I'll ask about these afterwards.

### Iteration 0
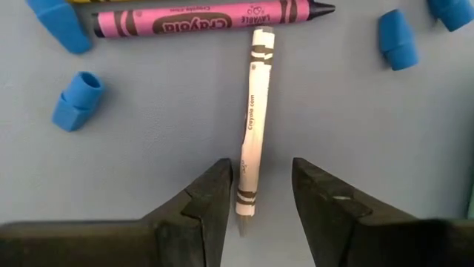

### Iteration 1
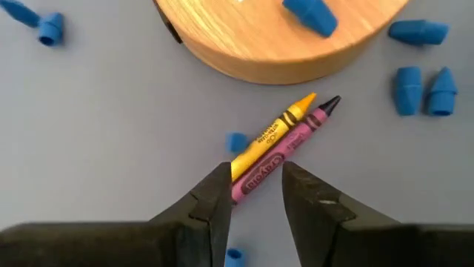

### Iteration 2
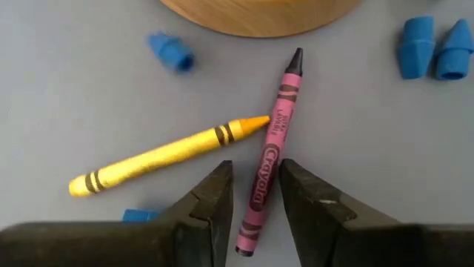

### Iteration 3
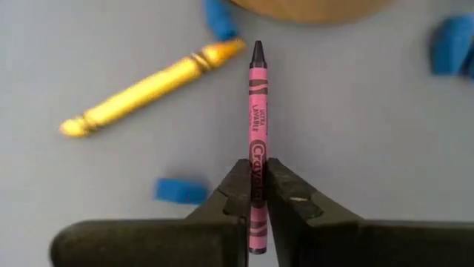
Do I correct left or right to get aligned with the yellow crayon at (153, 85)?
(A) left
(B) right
(A)
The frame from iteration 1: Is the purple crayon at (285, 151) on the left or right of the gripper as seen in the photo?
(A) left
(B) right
(B)
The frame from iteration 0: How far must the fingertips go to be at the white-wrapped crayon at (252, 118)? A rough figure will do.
1 inch
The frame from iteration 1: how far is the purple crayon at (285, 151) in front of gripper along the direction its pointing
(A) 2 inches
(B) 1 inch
(B)
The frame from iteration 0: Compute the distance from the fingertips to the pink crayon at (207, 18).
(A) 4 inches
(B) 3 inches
(B)
